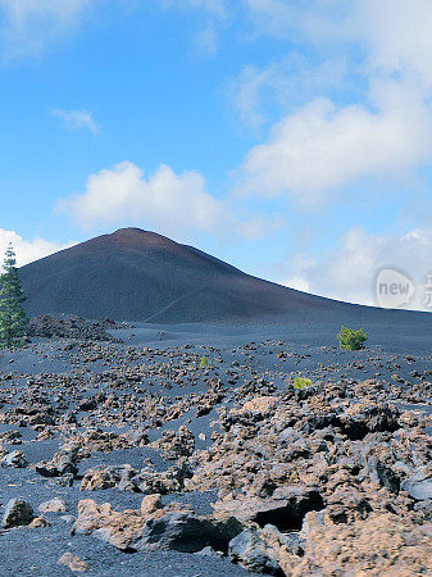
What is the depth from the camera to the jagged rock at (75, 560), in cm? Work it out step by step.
Opposite edges: (61, 555), (88, 571)
Physical size across the view: about 21.9 cm
Apparent size = sqrt((88 - 61)^2 + (571 - 555)^2) = 31 px
Focal length: about 580 px
Depth = focal length * physical size / apparent size = 580 * 21.9 / 31 = 409.7 cm
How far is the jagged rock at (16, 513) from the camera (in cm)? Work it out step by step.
Opposite edges: (4, 513), (33, 513)
Physical size across the view: about 26.5 cm
Apparent size = 33 - 4 = 29 px
Depth = focal length * physical size / apparent size = 580 * 26.5 / 29 = 530.0 cm
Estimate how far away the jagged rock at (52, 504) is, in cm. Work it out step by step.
Opposite edges: (38, 507), (66, 504)
Physical size across the view: about 29.0 cm
Apparent size = sqrt((66 - 38)^2 + (507 - 504)^2) = 28 px
Depth = focal length * physical size / apparent size = 580 * 29.0 / 28 = 600.7 cm
